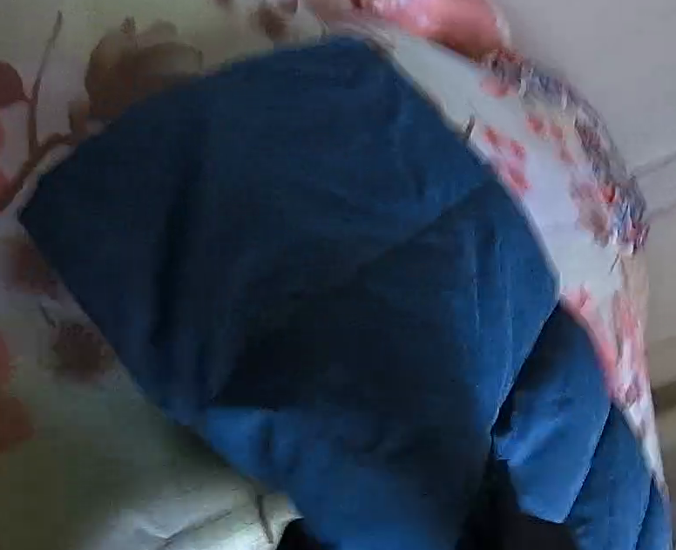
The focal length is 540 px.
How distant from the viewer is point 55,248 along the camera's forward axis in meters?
0.100

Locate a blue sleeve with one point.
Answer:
[341, 294]

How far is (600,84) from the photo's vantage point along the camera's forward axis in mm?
854

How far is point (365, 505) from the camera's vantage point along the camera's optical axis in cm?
8.8

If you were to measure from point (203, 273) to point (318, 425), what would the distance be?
3.7 centimetres

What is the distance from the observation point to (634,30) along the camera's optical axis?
2.605 ft

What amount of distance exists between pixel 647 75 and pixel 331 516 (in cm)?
97.7

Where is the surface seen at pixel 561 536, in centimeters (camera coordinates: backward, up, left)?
(-8.2, -4.7, -3.9)

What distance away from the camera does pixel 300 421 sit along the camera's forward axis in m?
0.090

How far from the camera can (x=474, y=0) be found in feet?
2.742

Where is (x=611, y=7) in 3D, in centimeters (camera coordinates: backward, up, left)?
(-81.2, 51.5, -47.2)

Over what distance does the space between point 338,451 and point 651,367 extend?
972mm

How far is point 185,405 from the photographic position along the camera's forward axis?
3.77 inches

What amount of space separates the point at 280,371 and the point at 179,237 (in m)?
0.034

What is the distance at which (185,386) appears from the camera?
96 millimetres
